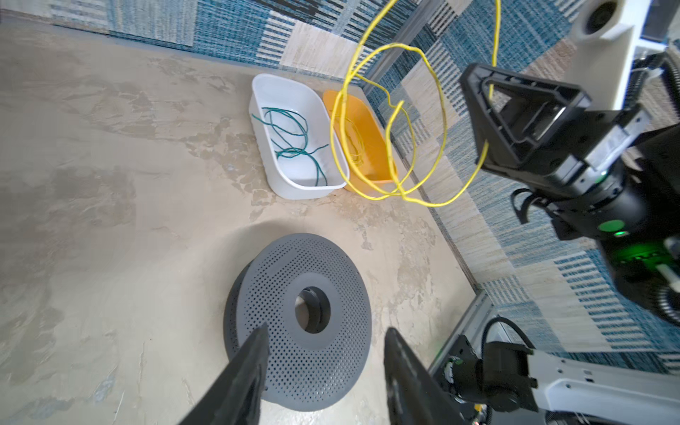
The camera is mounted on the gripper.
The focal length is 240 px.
The correct sideways move for the gripper to avoid the white bin located at [291, 188] is to the right.
Looking at the image, the white bin located at [291, 188] is positioned relative to the grey perforated spool in this vertical direction: up.
Direction to move the gripper sideways, away from the grey perforated spool: right.
